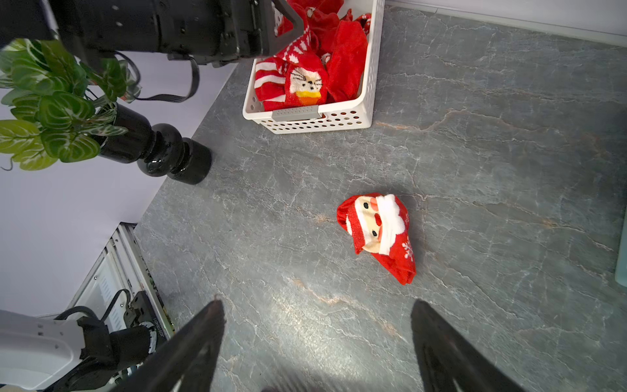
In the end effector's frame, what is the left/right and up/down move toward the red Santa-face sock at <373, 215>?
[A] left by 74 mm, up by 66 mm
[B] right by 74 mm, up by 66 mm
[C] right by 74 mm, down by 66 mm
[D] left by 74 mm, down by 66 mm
C
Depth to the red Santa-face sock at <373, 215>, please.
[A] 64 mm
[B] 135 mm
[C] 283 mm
C
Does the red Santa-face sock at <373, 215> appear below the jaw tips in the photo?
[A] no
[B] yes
A
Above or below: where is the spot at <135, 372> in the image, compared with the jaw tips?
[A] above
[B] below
B
